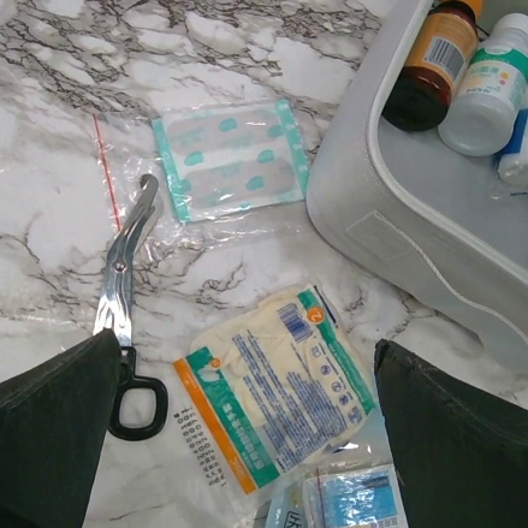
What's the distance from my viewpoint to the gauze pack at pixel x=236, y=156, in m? 0.284
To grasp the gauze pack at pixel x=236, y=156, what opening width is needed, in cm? 8.8
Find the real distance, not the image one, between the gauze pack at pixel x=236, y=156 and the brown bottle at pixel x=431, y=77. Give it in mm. 125
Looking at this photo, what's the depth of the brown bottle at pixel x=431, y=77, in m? 0.277
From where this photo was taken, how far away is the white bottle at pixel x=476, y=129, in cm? 30.0
